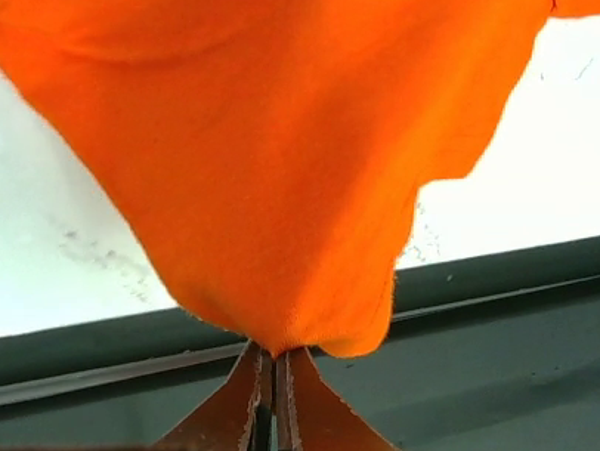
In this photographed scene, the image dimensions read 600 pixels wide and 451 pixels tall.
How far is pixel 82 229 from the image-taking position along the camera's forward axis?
0.620 ft

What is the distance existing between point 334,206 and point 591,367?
0.245 m

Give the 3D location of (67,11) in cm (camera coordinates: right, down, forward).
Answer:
(-6.4, -5.9, 16.2)

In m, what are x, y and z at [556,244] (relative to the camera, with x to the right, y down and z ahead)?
(0.123, 0.010, 0.281)

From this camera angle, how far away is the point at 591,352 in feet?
1.028

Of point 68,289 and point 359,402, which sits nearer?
point 68,289

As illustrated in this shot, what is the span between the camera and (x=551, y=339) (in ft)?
0.977

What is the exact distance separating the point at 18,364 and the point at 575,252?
10.07 inches

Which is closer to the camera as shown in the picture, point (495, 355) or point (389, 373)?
point (389, 373)

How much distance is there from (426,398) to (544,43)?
16.3 centimetres

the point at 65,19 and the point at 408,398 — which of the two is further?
the point at 408,398

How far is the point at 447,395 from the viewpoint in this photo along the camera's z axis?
279 millimetres

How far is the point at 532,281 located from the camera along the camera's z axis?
0.287 metres

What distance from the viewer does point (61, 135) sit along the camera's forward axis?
16.7cm

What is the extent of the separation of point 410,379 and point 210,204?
0.524 feet

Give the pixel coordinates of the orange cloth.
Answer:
[272, 141]

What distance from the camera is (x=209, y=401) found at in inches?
3.79

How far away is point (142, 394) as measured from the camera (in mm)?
215
